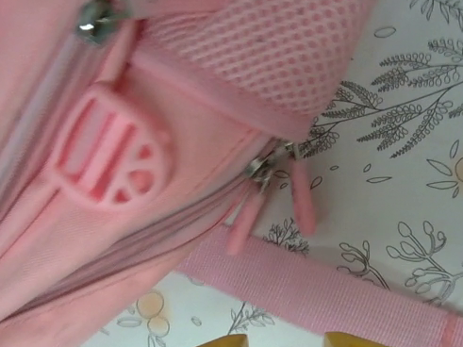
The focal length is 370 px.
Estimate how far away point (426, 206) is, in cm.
13.9
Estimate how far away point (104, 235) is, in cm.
11.3
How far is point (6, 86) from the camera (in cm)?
10.6
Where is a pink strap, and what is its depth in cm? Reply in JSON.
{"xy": [299, 289], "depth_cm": 14.6}
